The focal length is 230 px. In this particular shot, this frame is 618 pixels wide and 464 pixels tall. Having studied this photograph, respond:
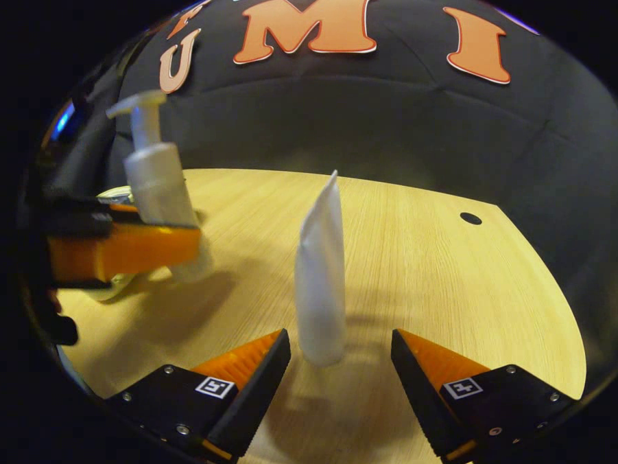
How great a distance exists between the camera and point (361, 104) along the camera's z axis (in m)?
0.412

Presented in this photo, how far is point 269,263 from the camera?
0.286m

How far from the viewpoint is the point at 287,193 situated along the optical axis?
0.483 metres

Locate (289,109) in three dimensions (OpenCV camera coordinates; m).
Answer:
(-0.060, -0.347, 0.473)

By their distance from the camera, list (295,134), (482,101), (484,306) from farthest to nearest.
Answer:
(295,134) > (482,101) > (484,306)

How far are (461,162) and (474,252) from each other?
28.8cm

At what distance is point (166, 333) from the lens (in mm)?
177

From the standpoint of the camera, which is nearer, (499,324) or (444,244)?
(499,324)

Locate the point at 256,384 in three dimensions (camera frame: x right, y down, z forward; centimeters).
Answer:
(-2.8, 8.1, 7.9)

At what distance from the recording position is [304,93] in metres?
0.428

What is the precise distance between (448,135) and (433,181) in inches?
5.74

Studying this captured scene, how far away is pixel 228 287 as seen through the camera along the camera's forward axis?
245 millimetres

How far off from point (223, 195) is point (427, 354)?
0.519 m

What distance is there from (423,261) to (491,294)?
0.370 ft

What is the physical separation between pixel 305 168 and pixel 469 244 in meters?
0.462

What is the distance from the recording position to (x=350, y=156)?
522mm

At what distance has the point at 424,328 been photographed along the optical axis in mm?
179

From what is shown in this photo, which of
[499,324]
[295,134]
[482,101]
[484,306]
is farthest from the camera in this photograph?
[295,134]

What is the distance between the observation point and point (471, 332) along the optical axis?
159mm

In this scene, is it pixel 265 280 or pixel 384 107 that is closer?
pixel 265 280

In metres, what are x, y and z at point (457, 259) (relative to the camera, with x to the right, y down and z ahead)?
(0.216, 0.045, 0.268)

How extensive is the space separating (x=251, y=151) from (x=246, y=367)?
2.077 ft

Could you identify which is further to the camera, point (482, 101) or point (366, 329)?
point (482, 101)
